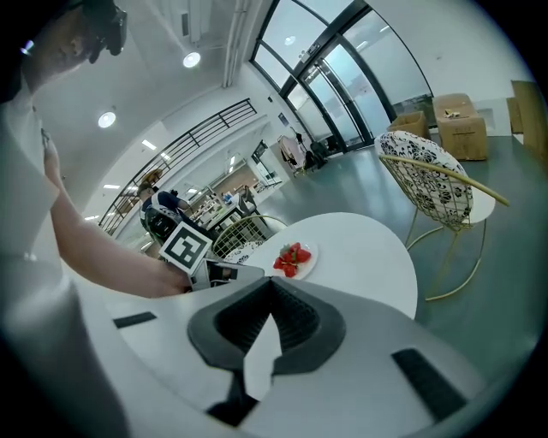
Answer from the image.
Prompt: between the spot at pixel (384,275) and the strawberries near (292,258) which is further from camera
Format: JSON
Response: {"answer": "strawberries near (292,258)"}

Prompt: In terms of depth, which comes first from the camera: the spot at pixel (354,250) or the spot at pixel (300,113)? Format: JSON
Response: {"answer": "spot at pixel (354,250)"}

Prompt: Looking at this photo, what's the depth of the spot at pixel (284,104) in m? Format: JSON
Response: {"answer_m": 3.41}

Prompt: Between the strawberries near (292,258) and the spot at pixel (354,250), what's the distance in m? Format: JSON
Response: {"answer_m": 0.15}

